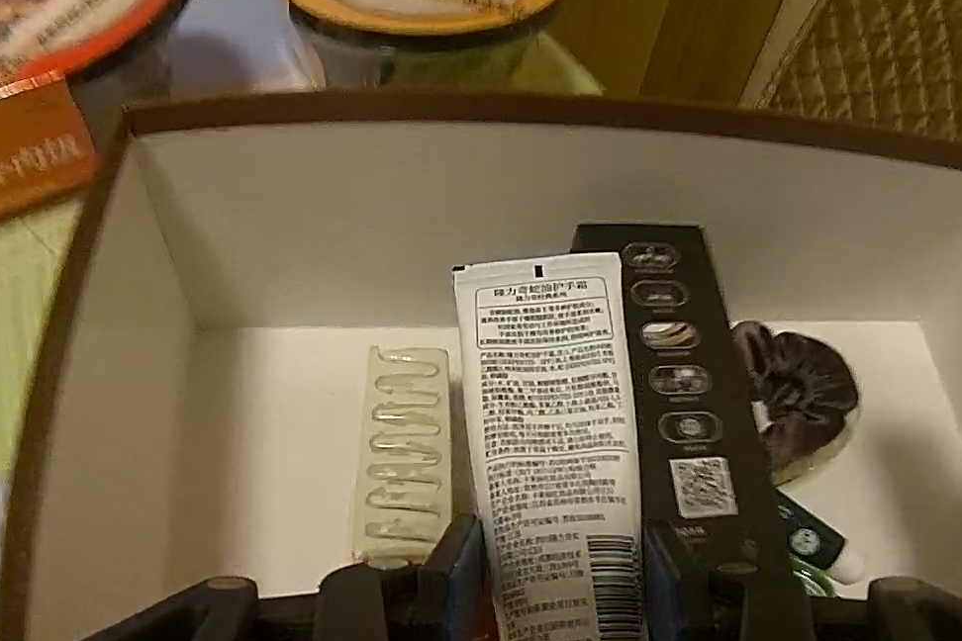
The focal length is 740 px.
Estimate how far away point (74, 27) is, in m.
0.230
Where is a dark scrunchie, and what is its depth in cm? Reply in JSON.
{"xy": [797, 389], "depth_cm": 26.4}
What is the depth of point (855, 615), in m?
0.091
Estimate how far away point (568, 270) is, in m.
0.182
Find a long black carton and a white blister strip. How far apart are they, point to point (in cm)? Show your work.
Long black carton: pixel (684, 408), depth ≈ 19.8 cm
White blister strip: pixel (400, 458), depth ≈ 20.9 cm
Difference in the image plane ≈ 8.1 cm
Depth difference = 20.9 − 19.8 = 1.1 cm
Distance = √(difference in the image plane² + depth difference²) = √(8.1² + 1.1²) = 8.2 cm
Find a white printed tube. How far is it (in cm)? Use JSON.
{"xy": [550, 447], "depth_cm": 15.9}
